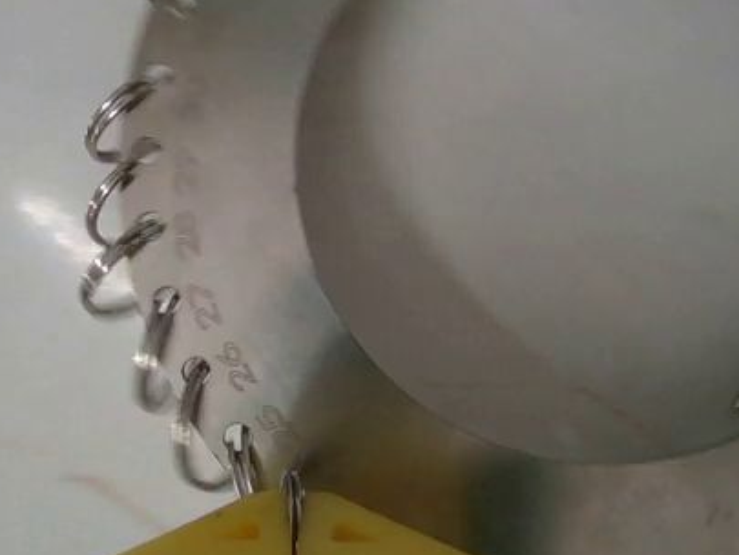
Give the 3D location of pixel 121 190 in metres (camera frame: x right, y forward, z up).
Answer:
(-0.045, 0.125, 0.016)

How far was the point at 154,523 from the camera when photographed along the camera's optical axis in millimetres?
142

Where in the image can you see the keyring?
(238, 265)

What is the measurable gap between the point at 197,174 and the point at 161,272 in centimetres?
1.8

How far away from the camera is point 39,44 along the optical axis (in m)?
0.13

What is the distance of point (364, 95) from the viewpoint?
0.12m

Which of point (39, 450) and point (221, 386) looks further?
point (39, 450)

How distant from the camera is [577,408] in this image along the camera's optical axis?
0.13m

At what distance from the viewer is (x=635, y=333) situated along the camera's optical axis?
126mm

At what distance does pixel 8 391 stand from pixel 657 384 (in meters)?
0.12

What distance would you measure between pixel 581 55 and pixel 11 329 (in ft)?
0.39

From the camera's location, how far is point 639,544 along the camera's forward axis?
4.59 inches

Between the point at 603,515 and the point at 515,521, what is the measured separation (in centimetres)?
1.4

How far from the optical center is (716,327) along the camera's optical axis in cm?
12.5

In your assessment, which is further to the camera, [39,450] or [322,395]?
[39,450]

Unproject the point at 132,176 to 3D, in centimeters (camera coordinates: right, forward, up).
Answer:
(-4.2, 12.4, 1.8)

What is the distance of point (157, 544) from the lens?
7.5 cm
